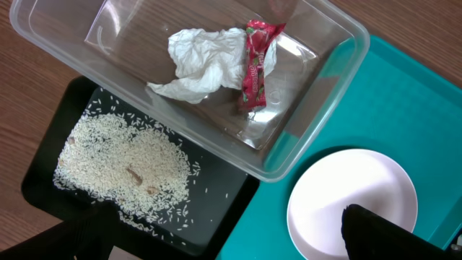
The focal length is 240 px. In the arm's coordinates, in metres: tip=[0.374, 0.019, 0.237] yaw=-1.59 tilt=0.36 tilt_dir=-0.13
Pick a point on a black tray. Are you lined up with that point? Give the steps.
Black tray: at (221, 178)
Where the gripper would land: (225, 147)
Offset right in the picture ≈ -0.004 m
Offset up in the picture ≈ -0.059 m
Picture right, in the arm's axes = (cos(yaw), sin(yaw)) = (cos(-1.59), sin(-1.59)) = (-0.019, -1.000)
Picture up, in the arm's axes = (-sin(yaw), cos(yaw)) = (1.000, -0.019)
Move = offset right × picture right + offset up × picture up = -0.004 × (-0.019, -1.000) + (-0.059) × (1.000, -0.019) = (-0.059, 0.005) m
Target = tip + move = (0.374, 0.019) + (-0.059, 0.005) = (0.315, 0.024) m
Distance to move = √((-0.059)² + 0.005²) = 0.059 m
Lined up (within 0.02 m)? 0.059 ≥ 0.02, so no
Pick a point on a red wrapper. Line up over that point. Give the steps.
Red wrapper: at (263, 32)
Where the gripper would land: (225, 147)
Offset right in the picture ≈ 0.049 m
Offset up in the picture ≈ 0.139 m
Picture right, in the arm's axes = (cos(yaw), sin(yaw)) = (cos(-1.59), sin(-1.59)) = (-0.019, -1.000)
Picture up, in the arm's axes = (-sin(yaw), cos(yaw)) = (1.000, -0.019)
Move = offset right × picture right + offset up × picture up = 0.049 × (-0.019, -1.000) + 0.139 × (1.000, -0.019) = (0.138, -0.052) m
Target = tip + move = (0.374, 0.019) + (0.138, -0.052) = (0.512, -0.033) m
Distance to move = √(0.138² + (-0.052)²) = 0.147 m
Lined up to begin with (within 0.02 m)? 0.147 ≥ 0.02, so no
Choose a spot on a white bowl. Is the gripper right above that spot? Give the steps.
White bowl: at (356, 176)
Where the gripper would land: (225, 147)
Offset right in the picture ≈ 0.193 m
Offset up in the picture ≈ -0.056 m
Picture right, in the arm's axes = (cos(yaw), sin(yaw)) = (cos(-1.59), sin(-1.59)) = (-0.019, -1.000)
Picture up, in the arm's axes = (-sin(yaw), cos(yaw)) = (1.000, -0.019)
Move = offset right × picture right + offset up × picture up = 0.193 × (-0.019, -1.000) + (-0.056) × (1.000, -0.019) = (-0.060, -0.192) m
Target = tip + move = (0.374, 0.019) + (-0.060, -0.192) = (0.314, -0.173) m
Distance to move = √((-0.060)² + (-0.192)²) = 0.201 m
Lined up (within 0.02 m)? 0.201 ≥ 0.02, so no
